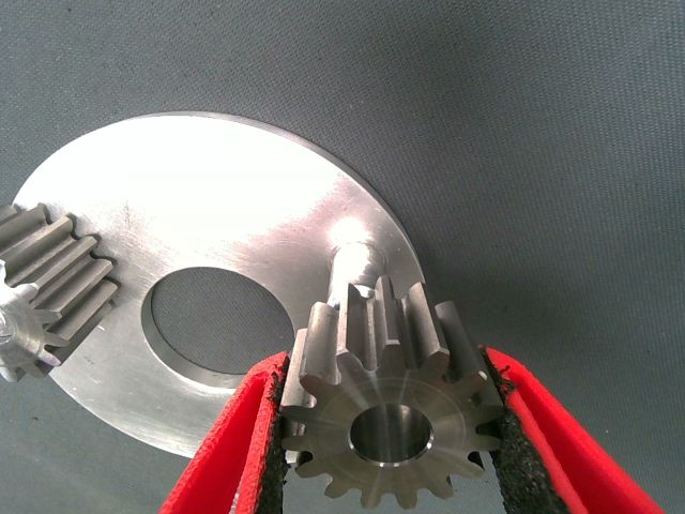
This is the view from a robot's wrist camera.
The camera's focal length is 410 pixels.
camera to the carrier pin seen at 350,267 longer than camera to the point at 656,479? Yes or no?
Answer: No.
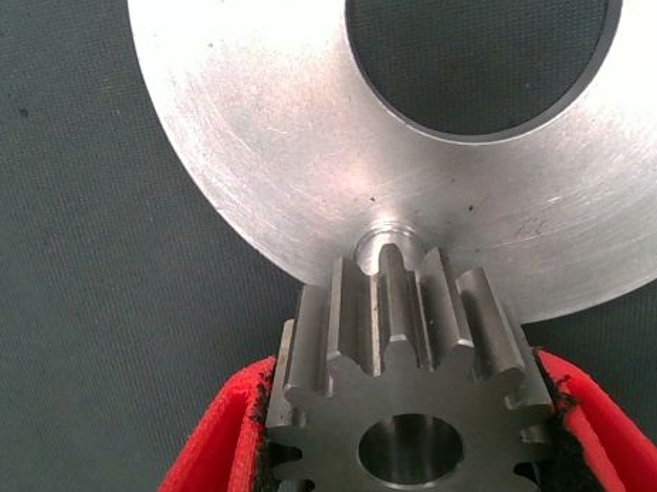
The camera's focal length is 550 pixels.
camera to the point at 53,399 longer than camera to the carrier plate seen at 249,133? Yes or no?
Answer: Yes.
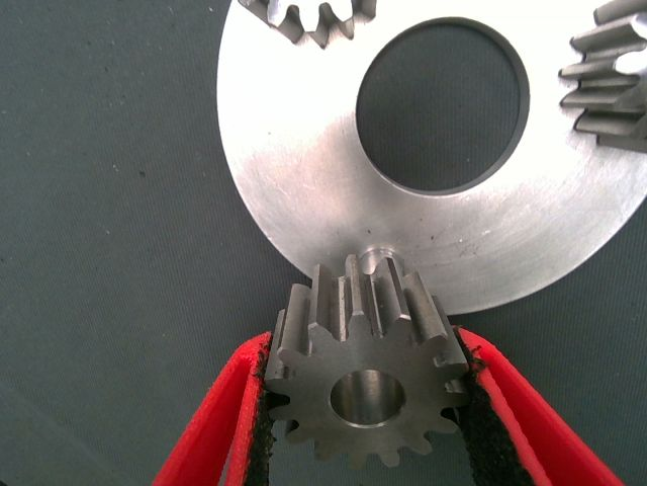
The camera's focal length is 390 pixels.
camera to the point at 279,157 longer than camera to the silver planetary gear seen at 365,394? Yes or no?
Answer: Yes.
